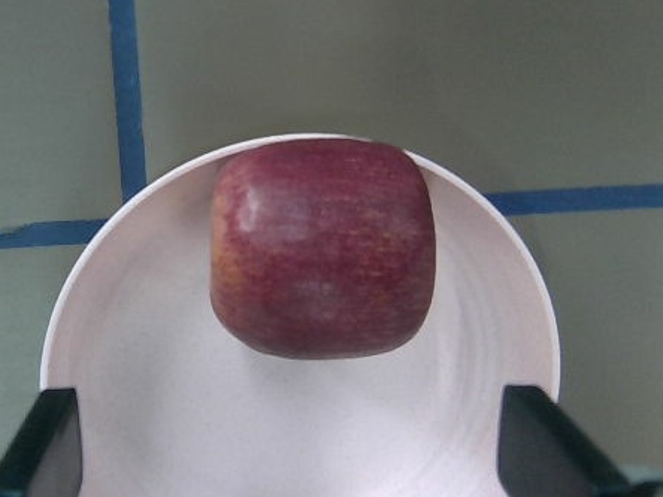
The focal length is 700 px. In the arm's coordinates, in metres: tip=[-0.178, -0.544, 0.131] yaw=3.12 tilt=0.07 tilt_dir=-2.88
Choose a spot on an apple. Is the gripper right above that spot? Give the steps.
Apple: at (323, 223)
Going straight down, the gripper lands at: (267, 332)
Error right in the picture ≈ 0.016 m
Error up in the picture ≈ 0.034 m
Picture right, in the arm's axes = (cos(yaw), sin(yaw)) = (cos(3.12), sin(3.12)) = (-1.000, 0.022)
Picture up, in the arm's axes = (-sin(yaw), cos(yaw)) = (-0.022, -1.000)
Move = error right * picture right + error up * picture up = 0.016 * (-1.000, 0.022) + 0.034 * (-0.022, -1.000) = (-0.017, -0.034) m
Goal = tip + move = (-0.178, -0.544) + (-0.017, -0.034) = (-0.195, -0.578) m
Distance to move = sqrt((-0.017)^2 + (-0.034)^2) = 0.038 m
Lined up (within 0.02 m)? 0.038 >= 0.02, so no
